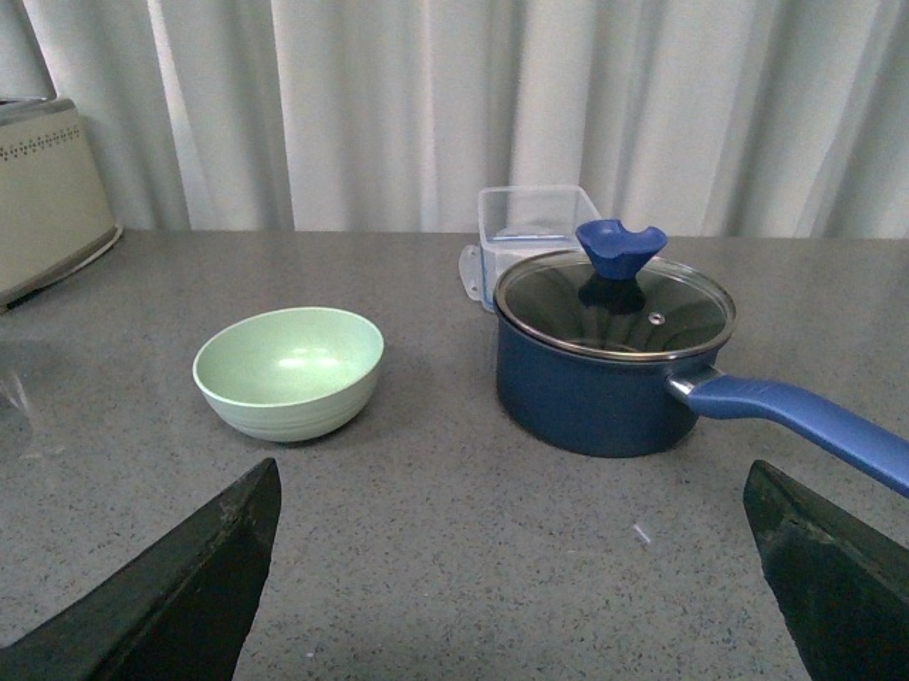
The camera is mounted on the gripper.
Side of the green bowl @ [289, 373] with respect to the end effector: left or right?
Left
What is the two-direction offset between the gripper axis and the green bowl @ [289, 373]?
Left by 0.145 meters, then down by 0.181 meters
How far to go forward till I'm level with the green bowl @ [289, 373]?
0.313 meters
